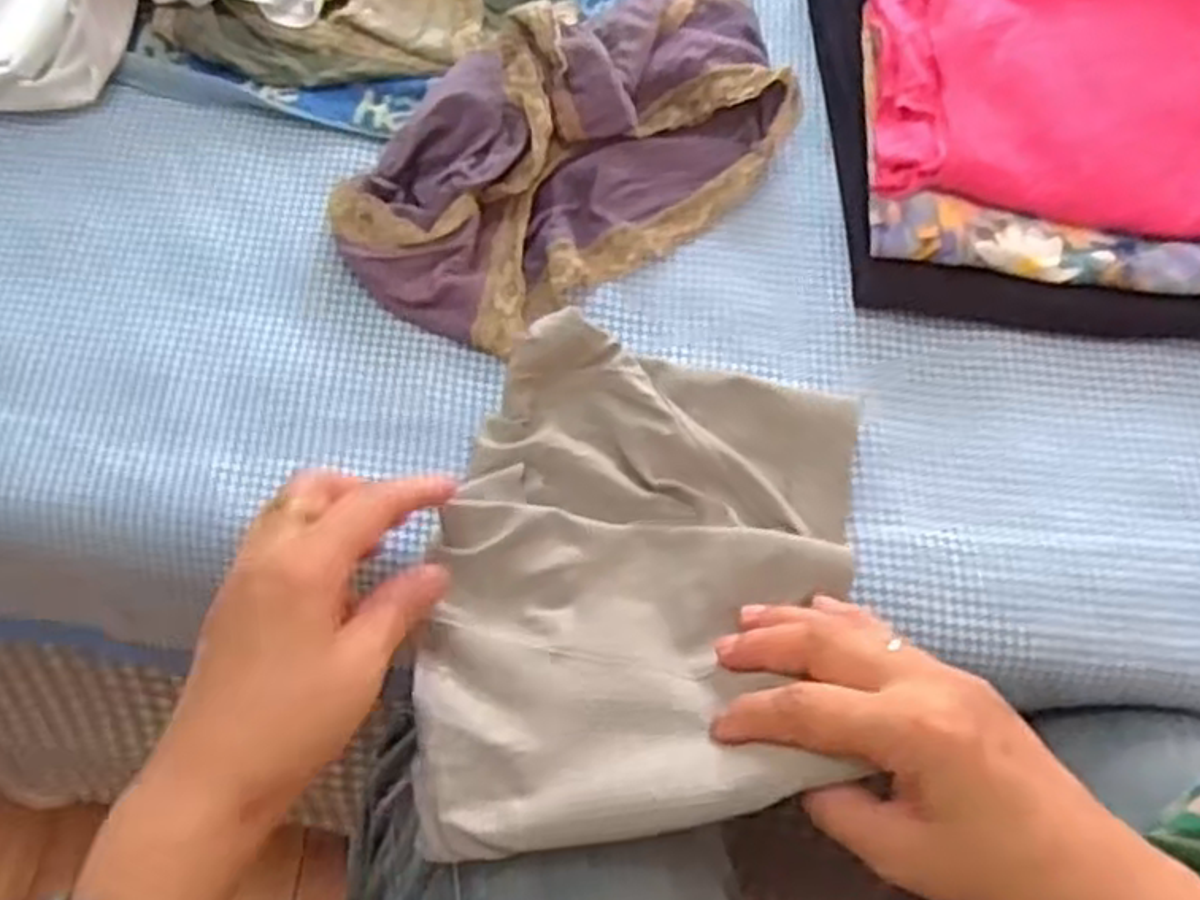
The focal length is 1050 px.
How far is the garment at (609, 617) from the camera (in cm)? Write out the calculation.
Endpoints: (572, 308), (572, 847)
Real span ≈ 22.1 cm
Apparent span = 847 - 308 = 539 px
Distance = focal length * real span / apparent span = 1050 * 22.1 / 539 = 43.1 cm
